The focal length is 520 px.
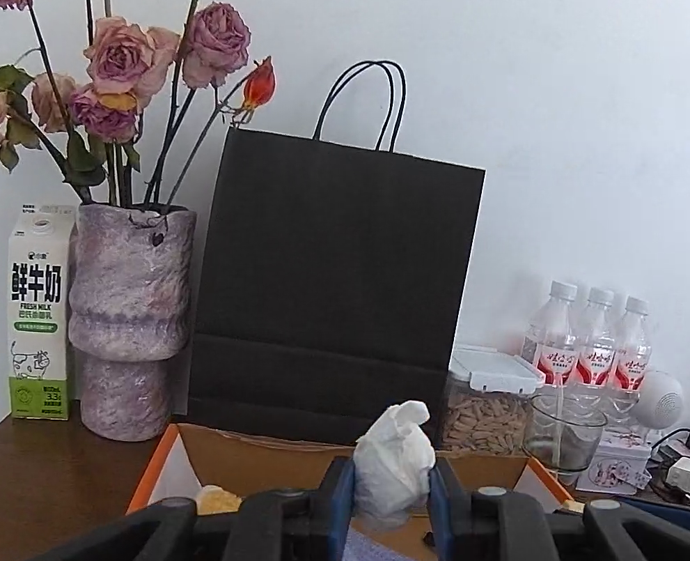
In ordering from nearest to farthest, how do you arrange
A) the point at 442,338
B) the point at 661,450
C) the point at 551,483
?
the point at 551,483
the point at 442,338
the point at 661,450

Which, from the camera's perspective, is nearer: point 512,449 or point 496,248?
point 512,449

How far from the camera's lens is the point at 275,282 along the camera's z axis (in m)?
0.491

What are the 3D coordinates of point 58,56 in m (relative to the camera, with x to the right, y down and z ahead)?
(-0.358, -0.285, 0.532)

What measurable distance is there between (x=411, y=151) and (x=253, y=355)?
29.1 cm

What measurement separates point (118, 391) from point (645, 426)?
669mm

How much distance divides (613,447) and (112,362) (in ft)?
1.822

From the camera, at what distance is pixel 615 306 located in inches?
24.38

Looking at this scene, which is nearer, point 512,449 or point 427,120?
point 512,449

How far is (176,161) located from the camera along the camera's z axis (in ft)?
1.836

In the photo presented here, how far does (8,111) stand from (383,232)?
376mm

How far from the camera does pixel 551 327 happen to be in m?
0.588

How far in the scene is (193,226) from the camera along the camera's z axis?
20.39 inches

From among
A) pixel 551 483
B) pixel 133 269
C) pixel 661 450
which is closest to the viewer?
pixel 551 483

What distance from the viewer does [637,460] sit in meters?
0.515

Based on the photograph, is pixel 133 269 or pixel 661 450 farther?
pixel 661 450

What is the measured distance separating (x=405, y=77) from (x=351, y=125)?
0.086 meters

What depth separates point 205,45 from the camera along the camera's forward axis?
1.241 ft

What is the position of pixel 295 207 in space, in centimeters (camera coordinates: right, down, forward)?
(-4.7, -6.9, 48.7)

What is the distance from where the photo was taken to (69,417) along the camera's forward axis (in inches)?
20.50

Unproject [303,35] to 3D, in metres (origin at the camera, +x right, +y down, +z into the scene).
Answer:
(-0.052, -0.286, 0.560)

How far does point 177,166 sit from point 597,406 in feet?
1.940

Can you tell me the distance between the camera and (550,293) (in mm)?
594
